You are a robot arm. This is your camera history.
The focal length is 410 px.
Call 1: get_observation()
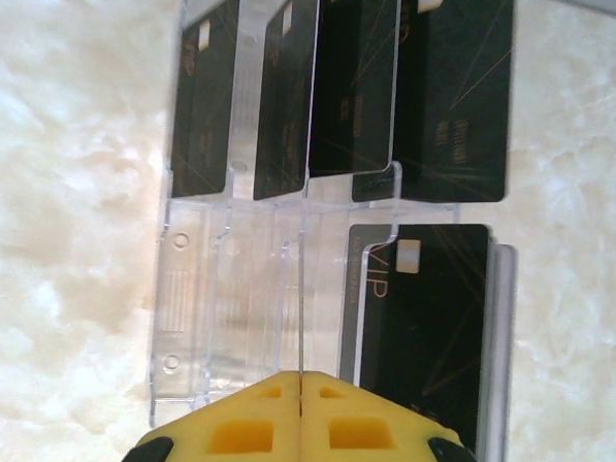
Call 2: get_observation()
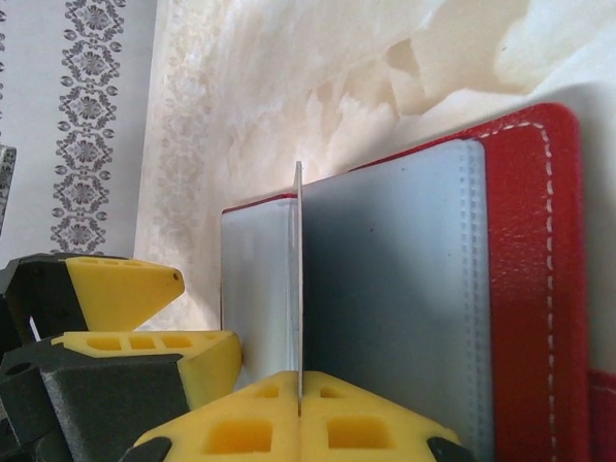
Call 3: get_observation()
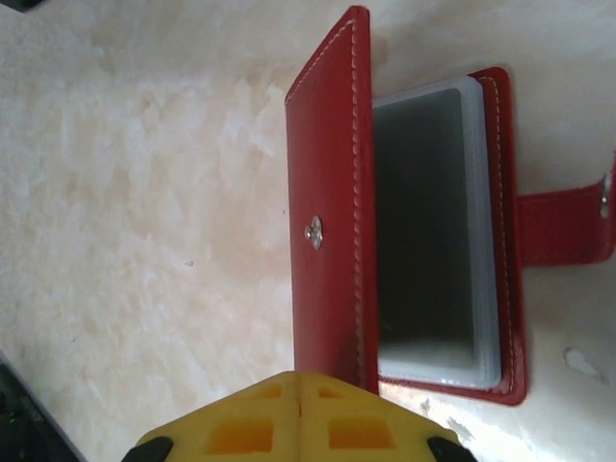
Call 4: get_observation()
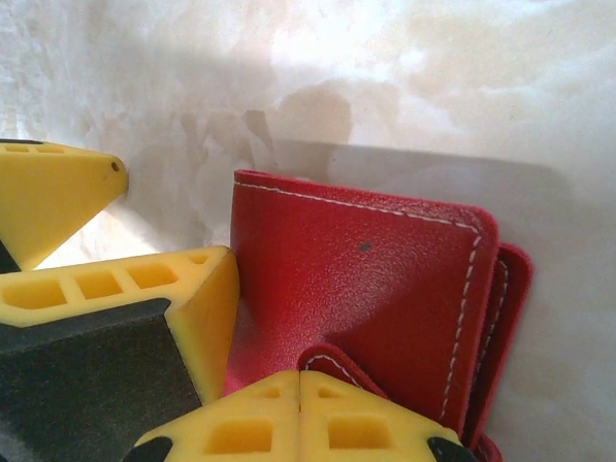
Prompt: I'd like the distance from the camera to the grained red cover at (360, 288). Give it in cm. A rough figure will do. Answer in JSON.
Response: {"result_cm": 9}

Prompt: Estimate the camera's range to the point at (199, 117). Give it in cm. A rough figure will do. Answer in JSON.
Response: {"result_cm": 14}

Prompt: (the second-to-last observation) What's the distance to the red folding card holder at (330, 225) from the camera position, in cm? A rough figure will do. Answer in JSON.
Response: {"result_cm": 11}

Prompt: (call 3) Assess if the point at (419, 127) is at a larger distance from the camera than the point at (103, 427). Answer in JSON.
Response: {"result": false}

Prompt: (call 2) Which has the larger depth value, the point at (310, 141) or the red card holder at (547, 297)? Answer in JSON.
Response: {"result": "point at (310, 141)"}

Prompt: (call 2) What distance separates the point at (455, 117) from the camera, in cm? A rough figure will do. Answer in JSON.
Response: {"result_cm": 9}

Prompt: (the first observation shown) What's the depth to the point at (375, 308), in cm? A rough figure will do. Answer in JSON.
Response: {"result_cm": 14}

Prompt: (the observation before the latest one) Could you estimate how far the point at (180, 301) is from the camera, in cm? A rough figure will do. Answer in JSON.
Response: {"result_cm": 23}

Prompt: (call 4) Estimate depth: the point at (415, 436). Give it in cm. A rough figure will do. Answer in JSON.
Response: {"result_cm": 6}

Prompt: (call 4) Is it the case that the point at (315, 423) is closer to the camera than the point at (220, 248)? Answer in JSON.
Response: {"result": true}

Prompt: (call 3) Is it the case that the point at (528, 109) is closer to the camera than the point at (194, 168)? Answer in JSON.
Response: {"result": true}

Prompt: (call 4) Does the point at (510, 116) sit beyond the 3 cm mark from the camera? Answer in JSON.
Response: {"result": true}

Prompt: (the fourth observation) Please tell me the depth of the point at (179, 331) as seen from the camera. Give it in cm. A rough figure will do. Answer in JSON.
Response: {"result_cm": 8}

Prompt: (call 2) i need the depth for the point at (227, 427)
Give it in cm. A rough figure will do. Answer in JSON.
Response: {"result_cm": 7}

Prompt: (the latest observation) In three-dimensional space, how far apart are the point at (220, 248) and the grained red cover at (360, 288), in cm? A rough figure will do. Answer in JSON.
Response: {"result_cm": 4}

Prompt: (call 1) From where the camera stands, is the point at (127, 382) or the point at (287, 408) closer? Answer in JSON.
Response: {"result": "point at (287, 408)"}

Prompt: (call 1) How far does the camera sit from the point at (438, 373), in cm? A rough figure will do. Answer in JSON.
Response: {"result_cm": 13}

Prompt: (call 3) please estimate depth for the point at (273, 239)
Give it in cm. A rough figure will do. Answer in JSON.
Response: {"result_cm": 18}

